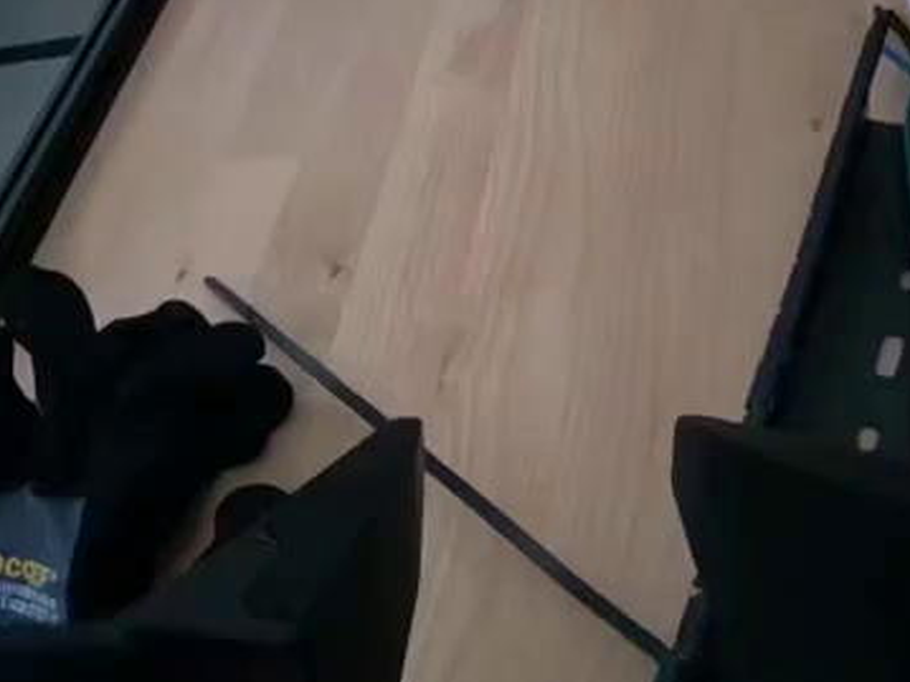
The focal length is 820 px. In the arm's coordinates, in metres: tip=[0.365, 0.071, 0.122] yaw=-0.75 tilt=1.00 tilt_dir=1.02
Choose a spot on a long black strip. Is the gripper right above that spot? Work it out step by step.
Long black strip: pixel (543, 559)
Going straight down, the gripper lands at: (674, 656)
Offset right in the image ≈ -0.033 m
Offset up in the image ≈ 0.028 m
Image right, in the arm's axes = (cos(yaw), sin(yaw)) = (cos(-0.75), sin(-0.75)) = (0.732, -0.682)
Image up, in the arm's axes = (-sin(yaw), cos(yaw)) = (0.682, 0.732)
Move = offset right × image right + offset up × image up = -0.033 × (0.732, -0.682) + 0.028 × (0.682, 0.732) = (-0.005, 0.043) m
New position = tip + move = (0.365, 0.071) + (-0.005, 0.043) = (0.360, 0.114) m
Length of the move = √((-0.005)² + 0.043²) = 0.043 m
Lined up (within 0.02 m)? 0.043 ≥ 0.02, so no
